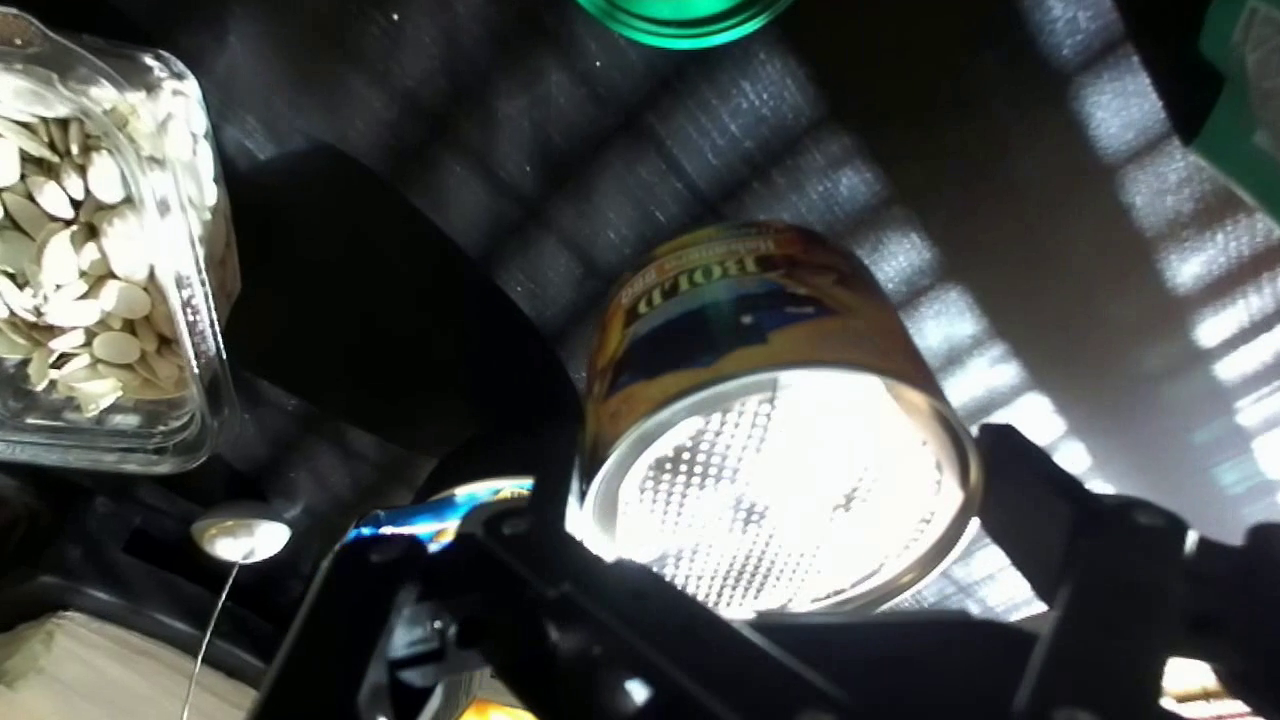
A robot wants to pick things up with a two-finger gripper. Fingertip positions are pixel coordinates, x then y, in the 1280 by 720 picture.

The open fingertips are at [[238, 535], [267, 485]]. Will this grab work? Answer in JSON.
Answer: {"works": true}

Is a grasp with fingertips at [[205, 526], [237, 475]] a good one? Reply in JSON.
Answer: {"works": true}

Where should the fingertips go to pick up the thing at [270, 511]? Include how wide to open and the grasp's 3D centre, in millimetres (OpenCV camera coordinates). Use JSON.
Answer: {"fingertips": [[153, 486], [339, 540]], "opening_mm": 85, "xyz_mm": [-190, 72, 353]}

